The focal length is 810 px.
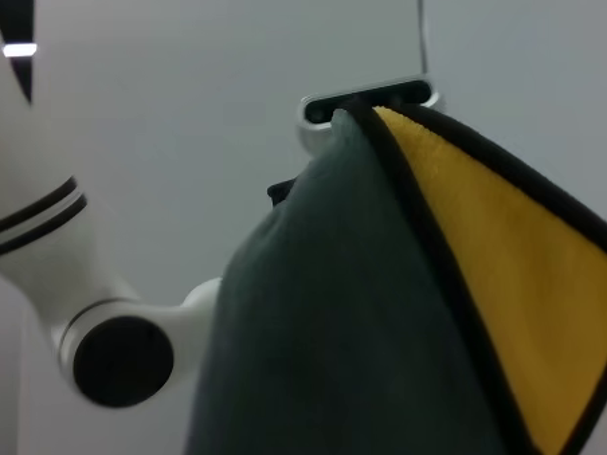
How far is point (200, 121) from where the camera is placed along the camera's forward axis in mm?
818

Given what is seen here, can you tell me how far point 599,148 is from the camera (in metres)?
0.778

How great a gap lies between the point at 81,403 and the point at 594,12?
622 mm

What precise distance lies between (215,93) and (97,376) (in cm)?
38.9

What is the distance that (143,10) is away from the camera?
2.765ft

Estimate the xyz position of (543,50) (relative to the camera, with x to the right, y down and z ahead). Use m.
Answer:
(0.240, -0.178, 0.798)

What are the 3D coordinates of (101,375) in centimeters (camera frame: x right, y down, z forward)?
(-12.1, 8.9, 50.6)

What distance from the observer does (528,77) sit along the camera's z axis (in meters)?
0.795

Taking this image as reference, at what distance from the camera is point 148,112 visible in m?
0.824

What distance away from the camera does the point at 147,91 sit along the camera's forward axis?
828 millimetres

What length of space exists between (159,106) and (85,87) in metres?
0.077

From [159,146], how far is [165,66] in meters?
0.084

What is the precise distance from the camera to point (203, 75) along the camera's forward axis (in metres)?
0.825

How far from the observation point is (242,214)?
79.9 cm
